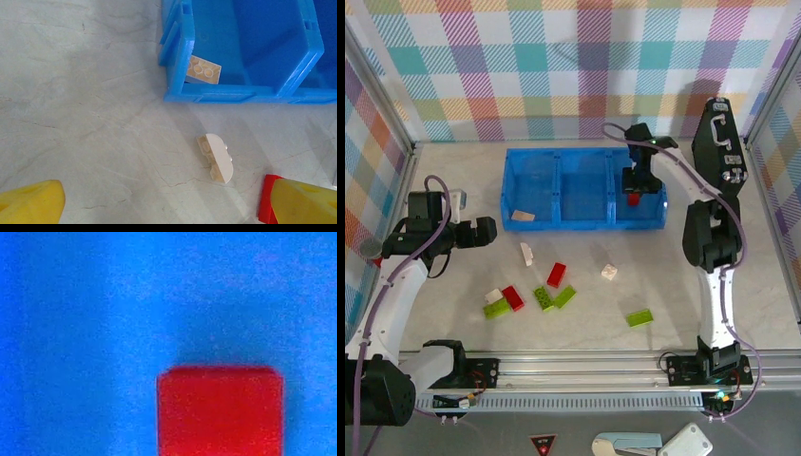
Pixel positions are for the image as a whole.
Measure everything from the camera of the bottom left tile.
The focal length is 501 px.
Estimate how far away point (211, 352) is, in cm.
15.0
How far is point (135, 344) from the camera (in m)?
0.151
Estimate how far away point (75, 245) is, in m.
0.146
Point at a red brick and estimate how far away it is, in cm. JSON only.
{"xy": [219, 447], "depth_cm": 13.1}
